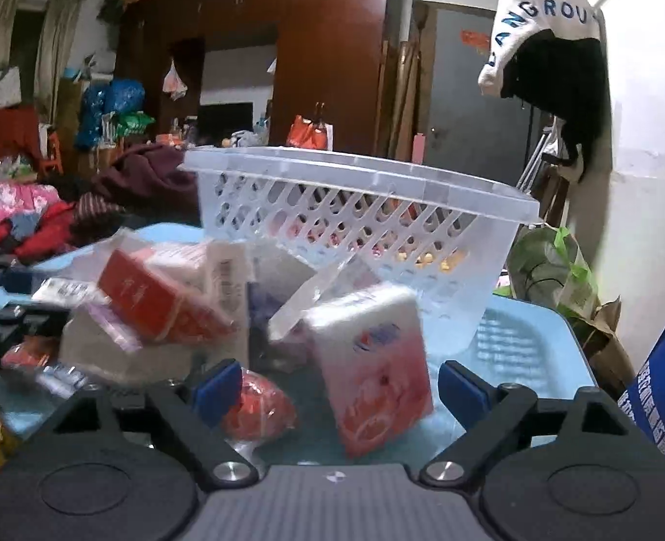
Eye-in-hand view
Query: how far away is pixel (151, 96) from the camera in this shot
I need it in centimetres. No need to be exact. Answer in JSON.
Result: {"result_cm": 283}
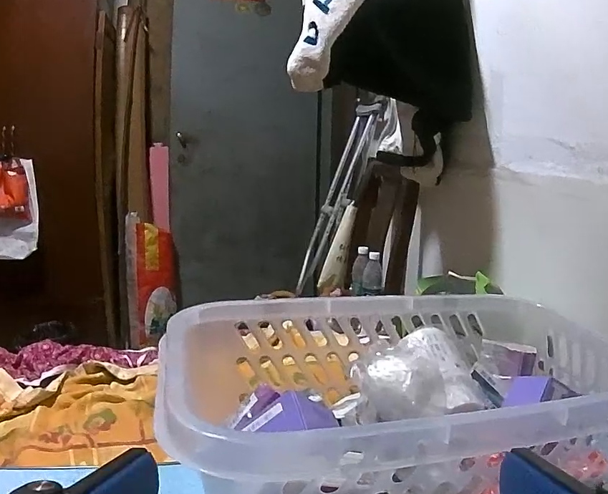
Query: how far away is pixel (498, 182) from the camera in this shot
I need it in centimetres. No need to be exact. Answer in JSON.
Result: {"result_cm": 125}
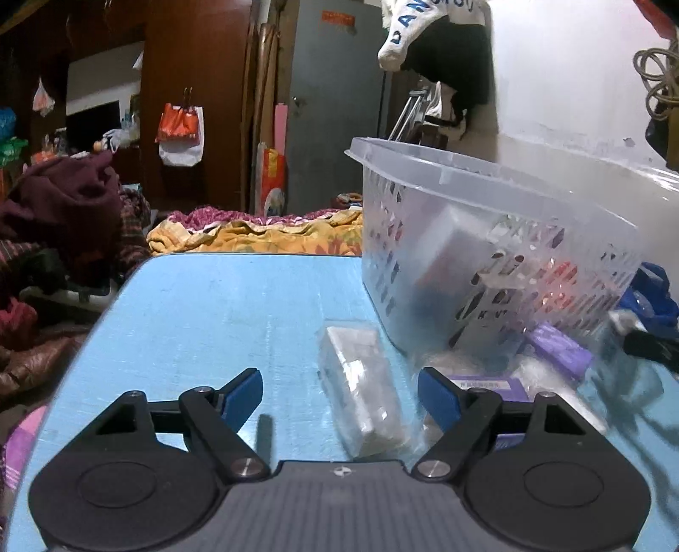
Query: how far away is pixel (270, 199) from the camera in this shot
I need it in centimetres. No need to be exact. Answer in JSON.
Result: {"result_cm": 237}
